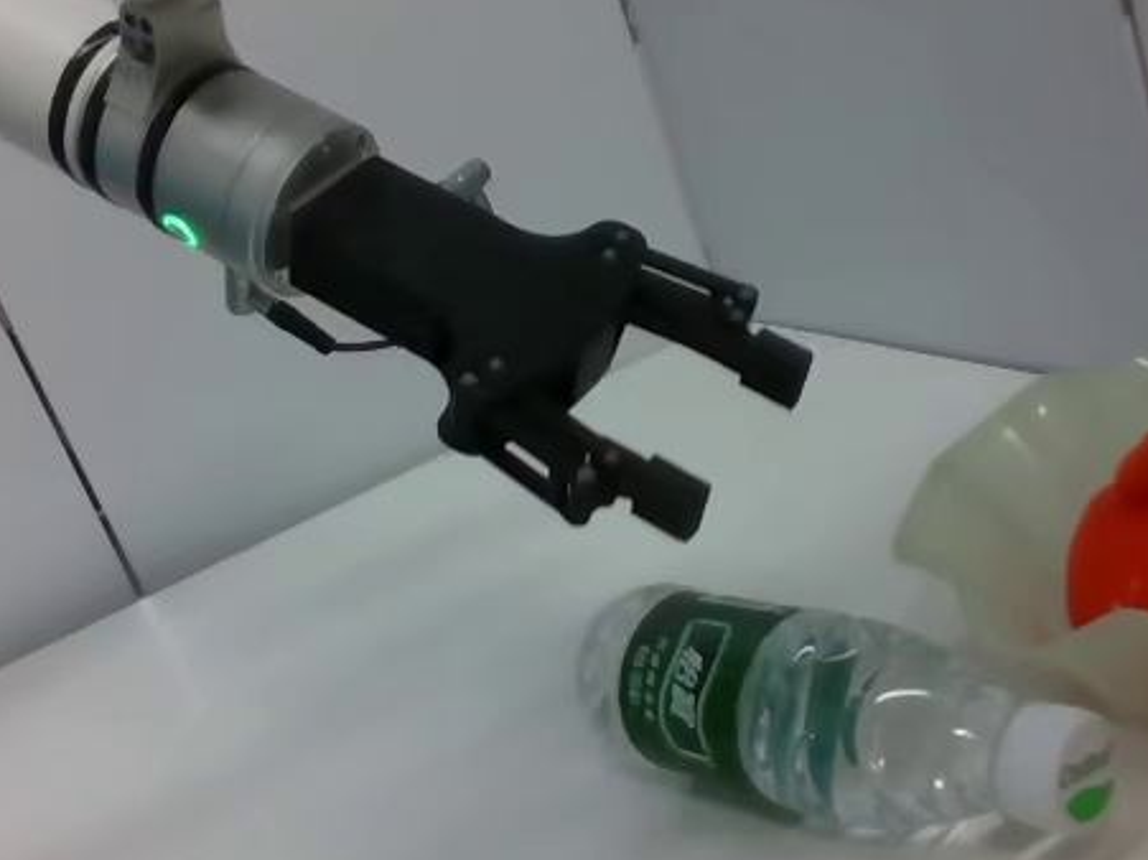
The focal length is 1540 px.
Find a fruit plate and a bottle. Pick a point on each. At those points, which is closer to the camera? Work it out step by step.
Fruit plate: pixel (994, 517), depth ≈ 52.8 cm
Bottle: pixel (841, 721), depth ≈ 43.5 cm
Depths: 43.5 < 52.8
Answer: bottle
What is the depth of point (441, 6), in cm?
90.3
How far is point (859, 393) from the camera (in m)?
0.80
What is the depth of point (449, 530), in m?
0.82
